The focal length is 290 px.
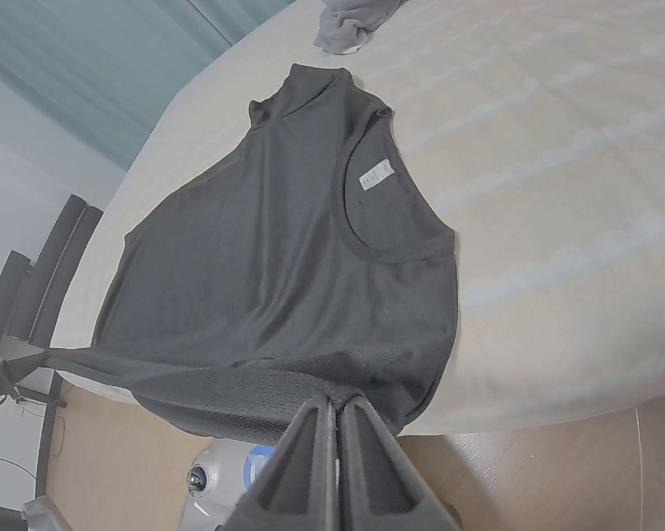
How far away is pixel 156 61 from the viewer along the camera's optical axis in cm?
141.5

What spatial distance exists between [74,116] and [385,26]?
8.494 feet

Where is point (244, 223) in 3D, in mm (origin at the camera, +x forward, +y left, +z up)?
(333, 103, 48)

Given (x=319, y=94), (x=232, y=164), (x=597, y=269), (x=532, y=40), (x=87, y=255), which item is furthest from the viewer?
(x=87, y=255)

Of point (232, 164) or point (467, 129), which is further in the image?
point (232, 164)

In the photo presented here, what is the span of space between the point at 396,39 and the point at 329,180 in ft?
0.881

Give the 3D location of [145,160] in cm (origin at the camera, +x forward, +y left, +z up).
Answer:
(89.7, 66.8, 36.9)

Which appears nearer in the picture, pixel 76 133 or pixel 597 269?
pixel 597 269

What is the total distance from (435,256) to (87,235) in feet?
8.674

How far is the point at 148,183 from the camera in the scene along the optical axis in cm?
70.9

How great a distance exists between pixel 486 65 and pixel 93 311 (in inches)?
32.88

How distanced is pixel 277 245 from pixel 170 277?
210 mm

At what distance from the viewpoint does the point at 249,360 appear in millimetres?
241

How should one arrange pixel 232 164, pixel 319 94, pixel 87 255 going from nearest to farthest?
pixel 319 94 → pixel 232 164 → pixel 87 255

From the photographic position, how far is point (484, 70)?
23.8cm

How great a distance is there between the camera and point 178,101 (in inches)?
44.48

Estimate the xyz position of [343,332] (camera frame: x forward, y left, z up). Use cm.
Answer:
(20.4, -0.8, -4.7)

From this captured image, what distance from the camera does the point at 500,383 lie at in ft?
0.487

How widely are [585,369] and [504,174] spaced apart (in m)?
0.138

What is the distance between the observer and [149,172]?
77.4 cm

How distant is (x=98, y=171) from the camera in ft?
6.651

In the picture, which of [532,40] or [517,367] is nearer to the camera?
[517,367]

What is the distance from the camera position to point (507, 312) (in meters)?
0.154
